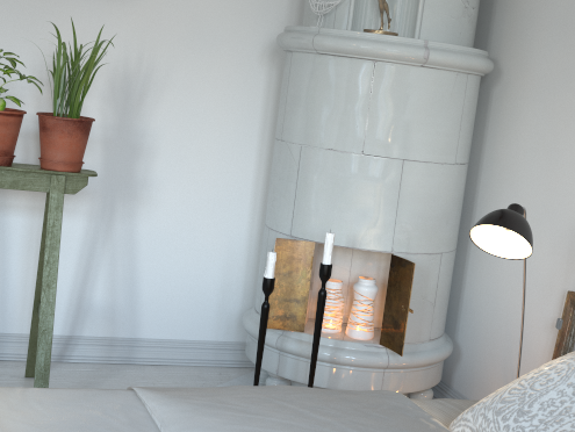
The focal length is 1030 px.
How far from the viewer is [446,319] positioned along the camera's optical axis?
3.98 m

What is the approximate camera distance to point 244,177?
407 centimetres

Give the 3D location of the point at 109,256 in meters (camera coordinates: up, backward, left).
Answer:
(-0.15, -3.97, 0.68)

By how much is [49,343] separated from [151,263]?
763 millimetres

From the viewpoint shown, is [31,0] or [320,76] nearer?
[320,76]

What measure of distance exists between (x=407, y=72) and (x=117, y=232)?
1317 mm

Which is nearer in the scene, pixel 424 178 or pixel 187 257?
pixel 424 178

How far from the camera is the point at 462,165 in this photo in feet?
11.7

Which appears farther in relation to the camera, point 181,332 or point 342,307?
point 181,332

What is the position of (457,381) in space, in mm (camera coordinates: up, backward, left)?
(-621, -3866, -637)

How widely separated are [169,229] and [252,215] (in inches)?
13.3

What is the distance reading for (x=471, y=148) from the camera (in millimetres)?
3896

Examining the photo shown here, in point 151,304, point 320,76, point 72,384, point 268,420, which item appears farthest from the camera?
point 151,304

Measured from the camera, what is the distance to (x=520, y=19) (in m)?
3.61

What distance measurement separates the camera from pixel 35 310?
3.61 m

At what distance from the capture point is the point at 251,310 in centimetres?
381

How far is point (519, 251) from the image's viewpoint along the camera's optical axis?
8.22ft

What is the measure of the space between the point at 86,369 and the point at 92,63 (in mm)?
1199

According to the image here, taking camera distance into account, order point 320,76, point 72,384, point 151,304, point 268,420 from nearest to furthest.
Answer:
point 268,420 → point 320,76 → point 72,384 → point 151,304

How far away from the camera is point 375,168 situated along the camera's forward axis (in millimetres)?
3398

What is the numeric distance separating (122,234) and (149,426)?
7.24 feet

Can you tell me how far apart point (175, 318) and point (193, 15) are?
118 centimetres

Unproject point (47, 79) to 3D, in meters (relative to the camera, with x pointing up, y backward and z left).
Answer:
(0.50, -3.79, 0.88)
